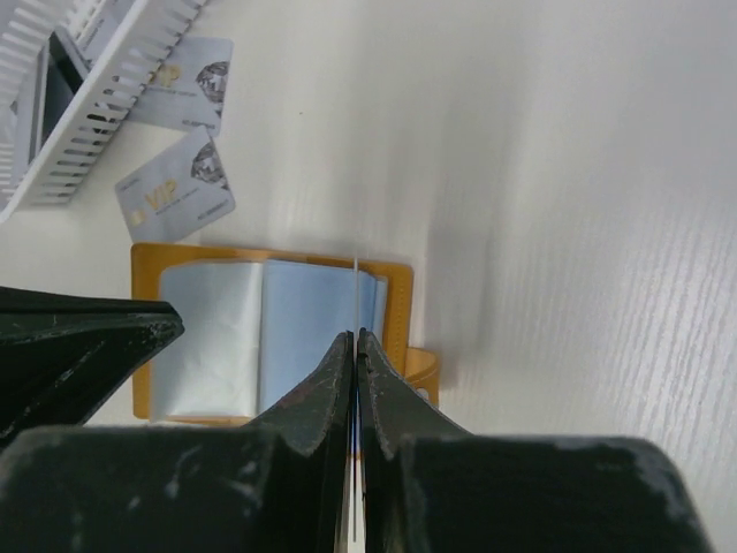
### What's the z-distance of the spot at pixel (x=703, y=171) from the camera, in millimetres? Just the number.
173

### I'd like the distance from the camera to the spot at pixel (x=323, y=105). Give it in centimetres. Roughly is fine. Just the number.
23

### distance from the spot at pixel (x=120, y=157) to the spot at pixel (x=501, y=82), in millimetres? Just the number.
238

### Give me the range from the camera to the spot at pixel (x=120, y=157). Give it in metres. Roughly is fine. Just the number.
0.29

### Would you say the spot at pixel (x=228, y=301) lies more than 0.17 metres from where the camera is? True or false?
True

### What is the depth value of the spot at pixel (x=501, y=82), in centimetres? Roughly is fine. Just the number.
20

